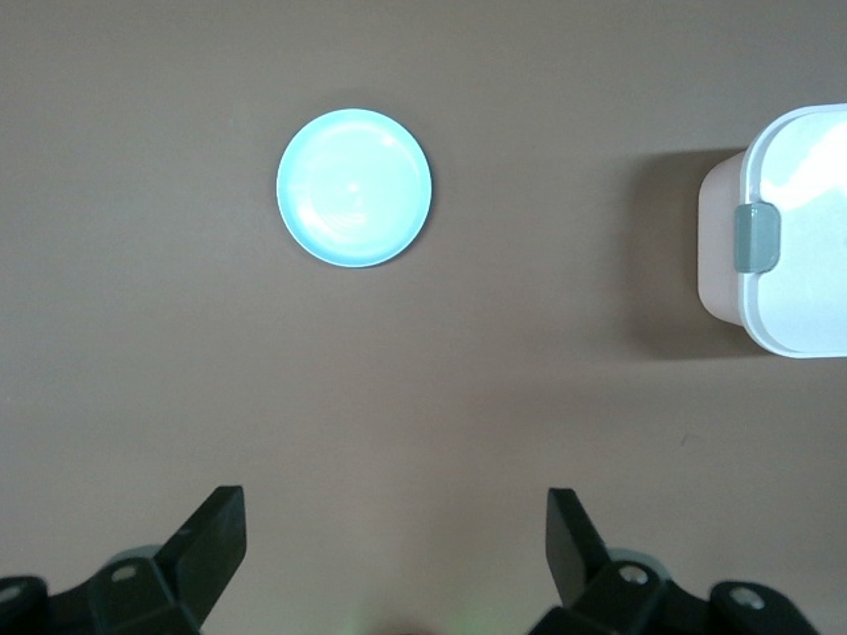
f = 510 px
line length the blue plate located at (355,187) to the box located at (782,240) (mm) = 454
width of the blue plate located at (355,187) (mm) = 187
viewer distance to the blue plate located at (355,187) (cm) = 62
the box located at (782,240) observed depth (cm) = 48
